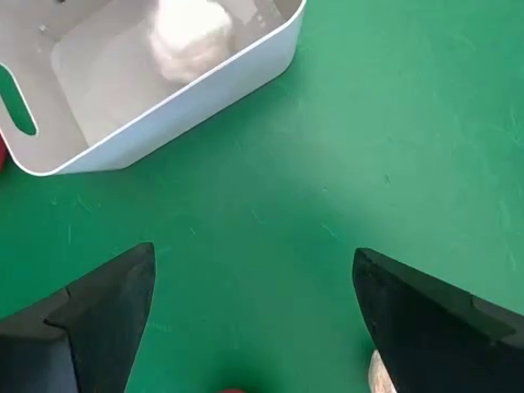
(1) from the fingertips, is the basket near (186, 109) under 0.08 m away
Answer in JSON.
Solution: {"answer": false}
